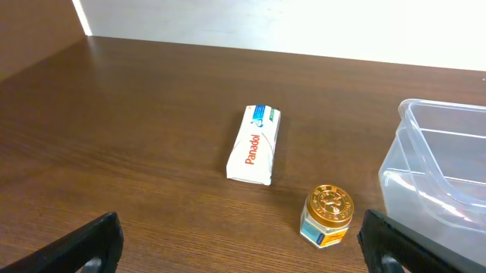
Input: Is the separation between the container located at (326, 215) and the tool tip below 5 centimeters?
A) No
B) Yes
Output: A)
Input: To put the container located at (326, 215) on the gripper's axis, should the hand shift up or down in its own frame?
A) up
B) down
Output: B)
